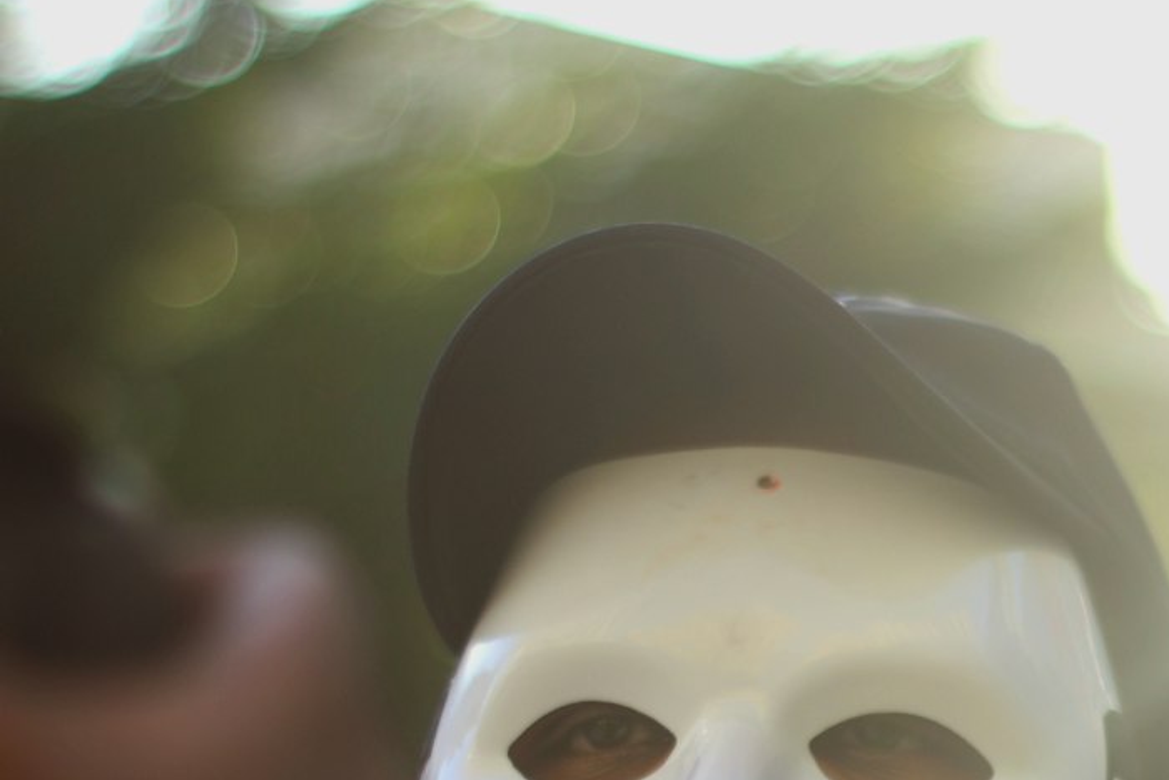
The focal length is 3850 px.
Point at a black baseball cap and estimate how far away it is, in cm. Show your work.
Position in the image: (779, 383)
Edge pixels: (456, 334), (1153, 548)
Size in the image = √((1153 − 456)² + (548 − 334)²) = 729 px
Physical size ≈ 18.6 cm
Depth = focal length × physical size / size in the image = 3850 × 18.6 / 729 = 98.2 cm
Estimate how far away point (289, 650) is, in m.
0.747
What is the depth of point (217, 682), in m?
0.744
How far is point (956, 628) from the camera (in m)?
0.963
